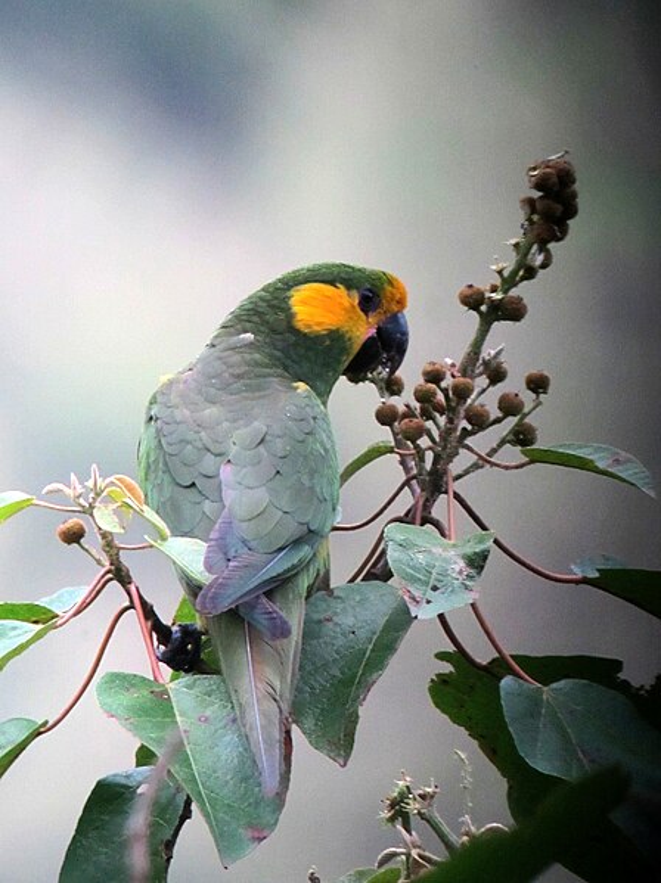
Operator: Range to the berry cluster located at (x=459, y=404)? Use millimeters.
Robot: approximately 1064 mm
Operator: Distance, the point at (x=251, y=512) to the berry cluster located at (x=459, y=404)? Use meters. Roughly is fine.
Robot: approximately 0.16 m
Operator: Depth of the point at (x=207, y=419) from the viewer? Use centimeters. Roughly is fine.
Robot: approximately 114 cm
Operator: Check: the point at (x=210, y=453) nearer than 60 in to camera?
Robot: yes
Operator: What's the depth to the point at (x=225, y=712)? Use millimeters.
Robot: approximately 922 mm
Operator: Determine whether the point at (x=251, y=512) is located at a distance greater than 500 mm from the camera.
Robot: yes
